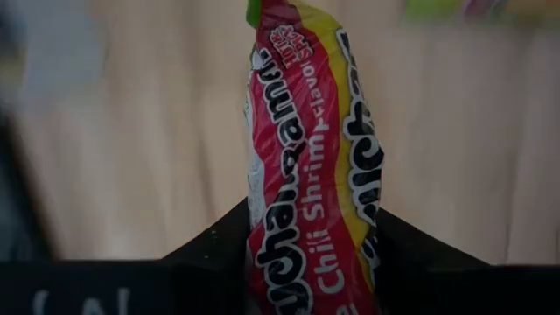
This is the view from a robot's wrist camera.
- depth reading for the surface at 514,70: 0.21 metres
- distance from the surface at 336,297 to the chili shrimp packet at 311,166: 0.03 metres
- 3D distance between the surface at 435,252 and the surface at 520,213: 0.24 metres
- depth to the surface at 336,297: 0.06 metres
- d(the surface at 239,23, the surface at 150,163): 0.17 metres
